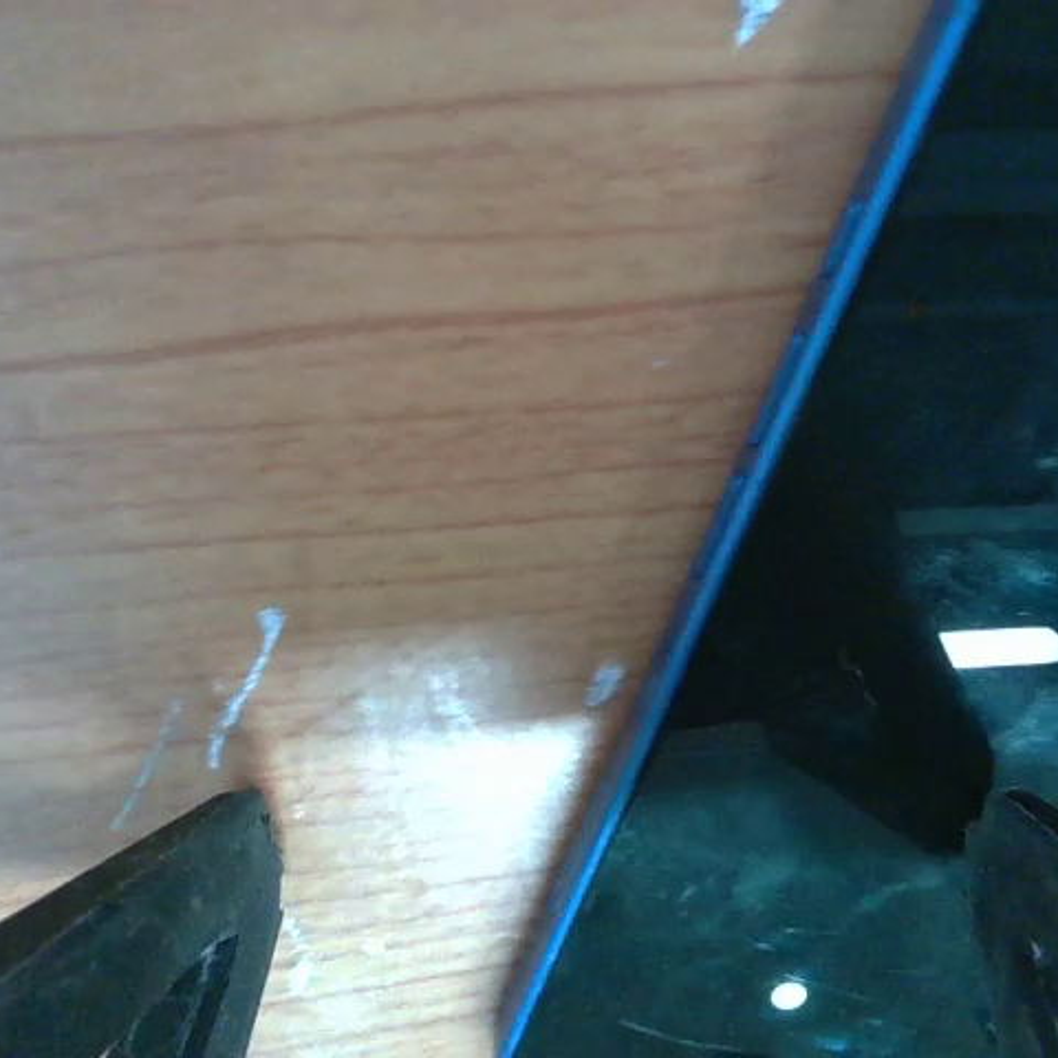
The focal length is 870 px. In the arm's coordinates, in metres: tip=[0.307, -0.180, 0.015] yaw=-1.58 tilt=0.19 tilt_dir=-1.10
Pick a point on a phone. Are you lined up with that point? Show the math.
Phone: pixel (1010, 552)
Where the gripper would land: (615, 820)
Gap right in the image ≈ 0.044 m
Gap up in the image ≈ 0.031 m
Image right, in the arm's axes = (cos(yaw), sin(yaw)) = (cos(-1.58), sin(-1.58)) = (-0.009, -1.000)
Image up, in the arm's axes = (-sin(yaw), cos(yaw)) = (1.000, -0.009)
Move = gap right × image right + gap up × image up = 0.044 × (-0.009, -1.000) + 0.031 × (1.000, -0.009) = (0.031, -0.044) m
Goal = tip + move = (0.307, -0.180) + (0.031, -0.044) = (0.338, -0.224) m
Distance to move = √(0.031² + (-0.044)²) = 0.054 m
Lined up (within 0.02 m)? 0.054 ≥ 0.02, so no
